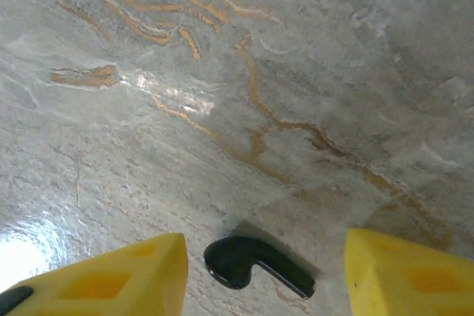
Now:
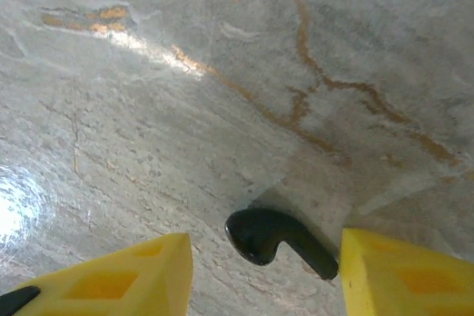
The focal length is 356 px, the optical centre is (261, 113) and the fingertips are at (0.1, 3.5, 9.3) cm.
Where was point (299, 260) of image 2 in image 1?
[273, 287]
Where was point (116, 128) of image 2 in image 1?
[110, 167]
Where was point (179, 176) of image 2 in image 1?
[164, 209]
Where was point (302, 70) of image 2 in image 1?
[256, 113]
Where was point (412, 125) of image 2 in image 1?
[353, 159]
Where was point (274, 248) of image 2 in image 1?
[249, 270]
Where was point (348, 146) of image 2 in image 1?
[302, 179]
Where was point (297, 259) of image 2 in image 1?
[271, 286]
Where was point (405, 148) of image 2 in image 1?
[350, 179]
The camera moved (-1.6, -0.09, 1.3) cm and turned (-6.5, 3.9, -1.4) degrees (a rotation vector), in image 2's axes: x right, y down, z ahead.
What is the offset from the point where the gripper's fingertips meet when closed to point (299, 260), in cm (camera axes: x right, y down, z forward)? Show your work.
Match in image 1: (273, 287)
Lens distortion: small
Without the rotation = (273, 287) rotated by (6.5, -3.9, 1.4) degrees = (245, 239)
Disparity in x = 245 - 299 = -54 px
Pixels from centre = 245 - 261 = -16 px
Depth = (focal length * move right - pixels from centre * move ahead) / disparity = (356 * (-1.6) - (-16) * 1.3) / (-54) = (-569.6 - (-20.8)) / (-54) = -548.8 / (-54) = 10.2 cm
Right of the camera = (x - centre x) * depth / focal length = (299 - 261) * 10.2 / 356 = 1.1 cm
Down from the camera = (y - centre y) * depth / focal length = (260 - 113) * 10.2 / 356 = 4.2 cm
Offset = (right, down, depth) - fingertips = (1.1, 4.2, 10.2) - (0.1, 3.5, 9.3) = (1.0, 0.7, 0.9) cm
Is that point where the fingertips would close? maybe
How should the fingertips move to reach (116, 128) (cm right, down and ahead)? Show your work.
Match in image 1: (110, 167)
Lens distortion: small
Without the rotation = (110, 167) rotated by (6.5, -3.9, 1.4) degrees = (81, 123)
Disparity in x = 81 - 116 = -35 px
Pixels from centre = 81 - 261 = -180 px
Depth = (focal length * move right - pixels from centre * move ahead) / disparity = (356 * (-1.6) - (-180) * 1.3) / (-35) = (-569.6 - (-234)) / (-35) = -335.6 / (-35) = 9.6 cm
Right of the camera = (x - centre x) * depth / focal length = (116 - 261) * 9.6 / 356 = -3.9 cm
Down from the camera = (y - centre y) * depth / focal length = (128 - 113) * 9.6 / 356 = 0.4 cm
Offset = (right, down, depth) - fingertips = (-3.9, 0.4, 9.6) - (0.1, 3.5, 9.3) = (-4.0, -3.1, 0.3) cm
Is that point where the fingertips would close? no
